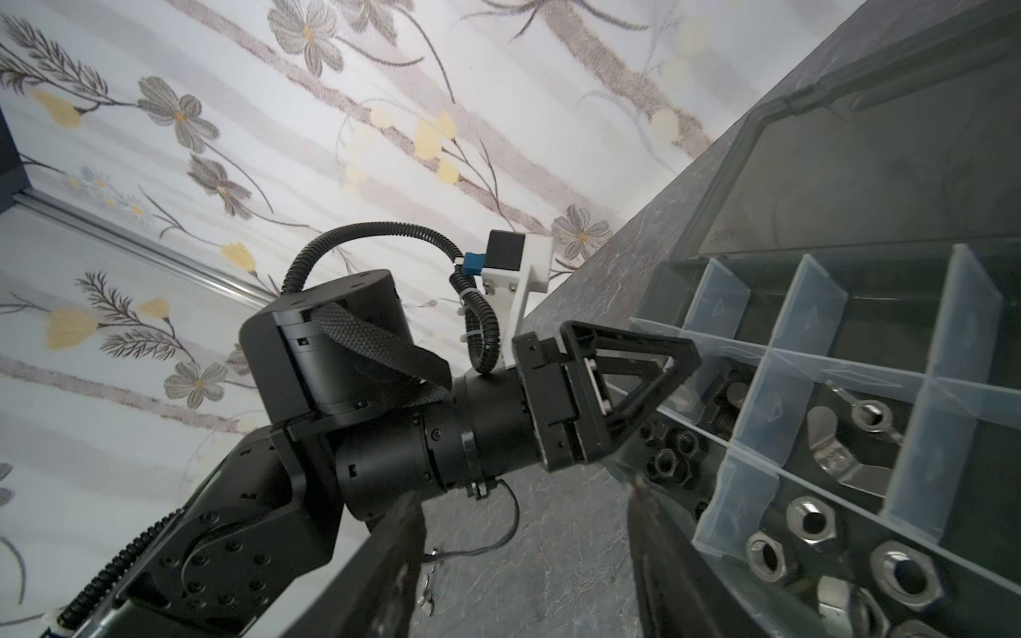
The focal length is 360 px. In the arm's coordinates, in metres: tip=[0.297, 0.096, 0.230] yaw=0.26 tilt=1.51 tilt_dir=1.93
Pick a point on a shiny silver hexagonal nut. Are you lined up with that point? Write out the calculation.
Shiny silver hexagonal nut: pixel (905, 574)
Going straight down, the gripper lands: below the image
Offset right in the image ≈ 0.017 m
Offset up in the image ≈ 0.024 m
Image right, in the arm's axes = (cos(yaw), sin(yaw)) = (cos(0.26), sin(0.26)) = (0.966, 0.257)
Image up, in the arm's axes = (-sin(yaw), cos(yaw)) = (-0.257, 0.966)
Move = offset right · image right + offset up · image up = 0.017 · (0.966, 0.257) + 0.024 · (-0.257, 0.966) = (0.010, 0.028) m
Target = tip + move = (0.297, 0.096) + (0.010, 0.028) = (0.307, 0.124) m
Distance to move = √(0.010² + 0.028²) = 0.030 m
Lined up (within 0.02 m)? 0.030 ≥ 0.02, so no
